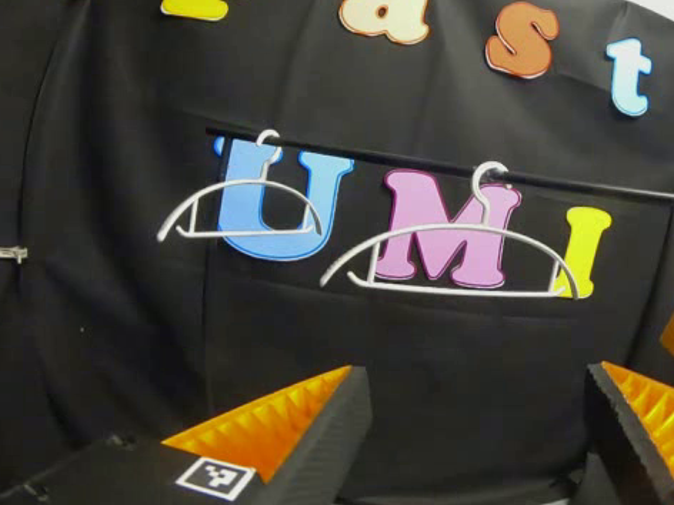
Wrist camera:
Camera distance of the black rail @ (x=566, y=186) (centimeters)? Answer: 55.0 cm from the camera.
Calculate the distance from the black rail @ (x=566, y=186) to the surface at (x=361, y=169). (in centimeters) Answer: Just about 59.3 cm.
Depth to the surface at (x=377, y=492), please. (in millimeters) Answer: I'd estimate 1282 mm.
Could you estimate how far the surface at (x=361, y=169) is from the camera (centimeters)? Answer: Approximately 107.4 cm.
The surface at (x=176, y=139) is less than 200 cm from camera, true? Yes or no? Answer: Yes.
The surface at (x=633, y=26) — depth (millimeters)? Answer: The surface at (x=633, y=26) sits about 1016 mm away.
